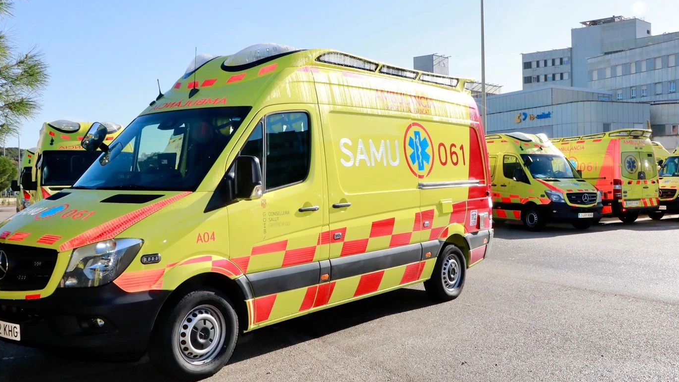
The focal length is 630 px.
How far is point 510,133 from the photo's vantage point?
55.5 ft

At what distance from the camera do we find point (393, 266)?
664 cm

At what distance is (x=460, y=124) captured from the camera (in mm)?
7893

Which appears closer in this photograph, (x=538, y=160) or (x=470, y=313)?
(x=470, y=313)

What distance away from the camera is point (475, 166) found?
8100mm

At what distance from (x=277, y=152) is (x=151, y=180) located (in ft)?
3.44

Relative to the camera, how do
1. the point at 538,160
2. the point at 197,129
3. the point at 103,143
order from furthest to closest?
the point at 538,160 > the point at 103,143 > the point at 197,129

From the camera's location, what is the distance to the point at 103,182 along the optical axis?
5517mm

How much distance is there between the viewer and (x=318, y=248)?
5.73 meters

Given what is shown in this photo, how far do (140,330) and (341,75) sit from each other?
310 centimetres

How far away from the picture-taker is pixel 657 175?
61.6 feet

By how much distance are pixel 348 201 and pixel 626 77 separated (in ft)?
263

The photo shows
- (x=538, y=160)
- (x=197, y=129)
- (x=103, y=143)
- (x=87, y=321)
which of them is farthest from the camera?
(x=538, y=160)

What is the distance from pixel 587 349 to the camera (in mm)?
5436

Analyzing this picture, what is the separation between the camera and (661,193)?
63.4 ft

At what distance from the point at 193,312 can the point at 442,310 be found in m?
3.21

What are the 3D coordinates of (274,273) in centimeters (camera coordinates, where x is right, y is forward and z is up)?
(-54, 533, -69)

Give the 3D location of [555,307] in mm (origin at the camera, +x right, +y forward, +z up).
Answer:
(2506, 7136, -1345)

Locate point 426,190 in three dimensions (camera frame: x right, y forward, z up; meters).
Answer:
(0.99, 7.09, 0.01)

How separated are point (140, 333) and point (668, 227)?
1609 cm

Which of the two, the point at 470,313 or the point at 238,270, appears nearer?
the point at 238,270

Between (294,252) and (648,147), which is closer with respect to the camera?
(294,252)

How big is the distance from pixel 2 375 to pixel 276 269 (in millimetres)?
2289
